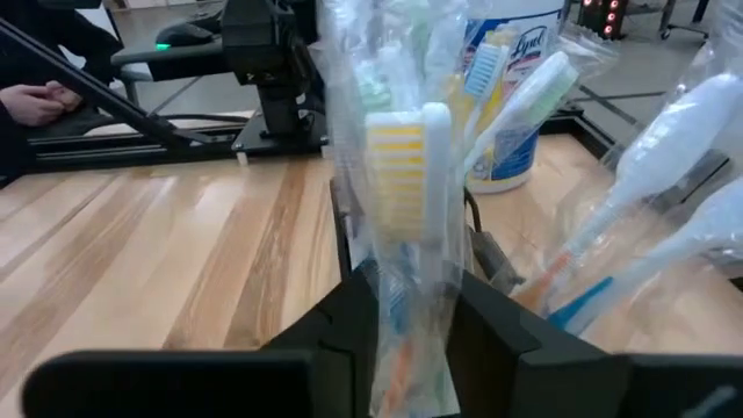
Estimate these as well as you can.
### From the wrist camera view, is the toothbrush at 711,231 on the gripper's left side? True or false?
False

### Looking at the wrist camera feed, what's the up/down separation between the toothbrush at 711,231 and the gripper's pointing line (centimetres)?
2.1 centimetres up

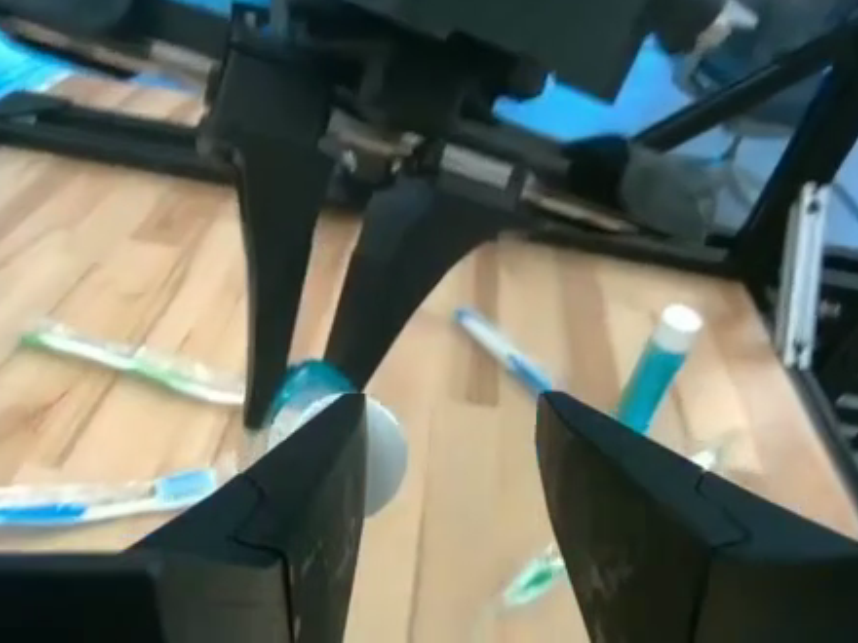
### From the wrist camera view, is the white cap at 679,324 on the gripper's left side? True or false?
False

